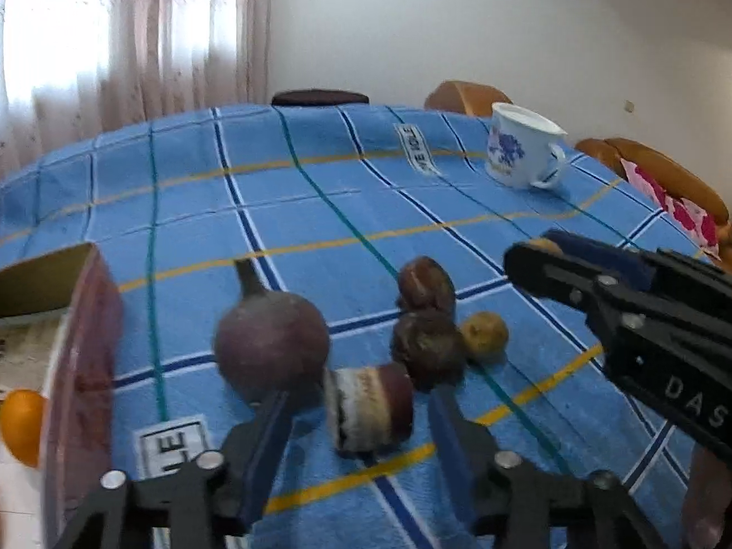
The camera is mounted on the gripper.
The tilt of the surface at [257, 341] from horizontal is 32°.
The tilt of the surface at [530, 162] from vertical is 8°.
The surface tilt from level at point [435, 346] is 22°.
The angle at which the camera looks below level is 37°.
